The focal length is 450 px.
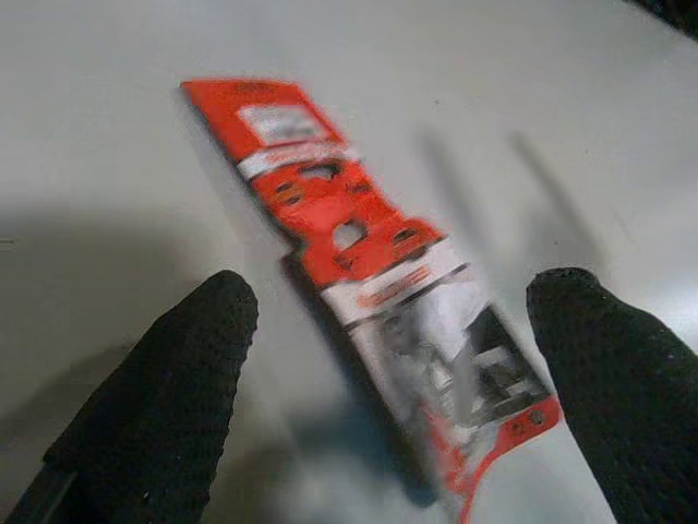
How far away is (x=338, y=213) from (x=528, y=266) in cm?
9.7

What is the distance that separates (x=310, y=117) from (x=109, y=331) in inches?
3.84

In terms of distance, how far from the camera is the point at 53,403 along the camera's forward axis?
0.087 meters

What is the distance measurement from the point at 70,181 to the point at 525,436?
138mm

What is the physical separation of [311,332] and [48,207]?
0.071m

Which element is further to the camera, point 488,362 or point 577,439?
point 488,362

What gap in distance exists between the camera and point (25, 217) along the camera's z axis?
10.1 cm

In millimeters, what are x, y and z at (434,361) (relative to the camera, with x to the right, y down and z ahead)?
(23, 27, 124)

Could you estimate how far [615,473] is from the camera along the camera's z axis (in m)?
0.069

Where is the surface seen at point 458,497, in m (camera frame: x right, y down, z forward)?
(0.026, 0.057, 0.110)

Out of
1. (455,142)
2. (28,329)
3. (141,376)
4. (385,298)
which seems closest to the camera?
(141,376)

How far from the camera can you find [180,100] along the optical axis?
0.140 metres

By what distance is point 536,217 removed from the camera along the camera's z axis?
8.30 inches

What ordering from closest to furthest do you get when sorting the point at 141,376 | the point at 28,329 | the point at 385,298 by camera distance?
the point at 141,376 → the point at 28,329 → the point at 385,298

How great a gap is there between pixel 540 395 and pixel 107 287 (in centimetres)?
12.3

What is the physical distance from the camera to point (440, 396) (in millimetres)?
120

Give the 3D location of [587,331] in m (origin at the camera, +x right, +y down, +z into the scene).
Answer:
(0.042, 0.012, 0.079)

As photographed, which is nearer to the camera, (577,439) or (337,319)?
(577,439)

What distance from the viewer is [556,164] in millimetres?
248

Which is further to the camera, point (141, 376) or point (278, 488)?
point (278, 488)

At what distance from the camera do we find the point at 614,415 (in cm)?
6.8

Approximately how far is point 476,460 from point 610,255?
6.31 inches

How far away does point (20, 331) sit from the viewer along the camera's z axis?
0.297ft
